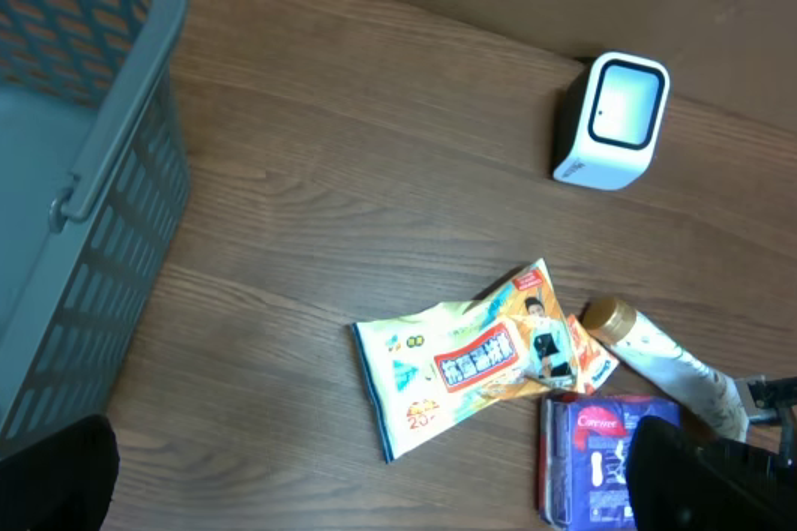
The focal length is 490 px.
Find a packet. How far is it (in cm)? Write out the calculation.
Position in the image: (460, 353)
Edges: (371, 393), (568, 324)
Span in the image = √((568 − 371)² + (393 − 324)²) = 209 px
Real span ≈ 20.5 cm
Distance from the camera = focal length × real span / span in the image = 490 × 20.5 / 209 = 48.1 cm
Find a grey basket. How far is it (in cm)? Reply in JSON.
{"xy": [36, 165], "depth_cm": 46.2}
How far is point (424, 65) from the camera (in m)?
0.57
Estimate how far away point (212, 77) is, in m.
0.53
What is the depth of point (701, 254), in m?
0.57
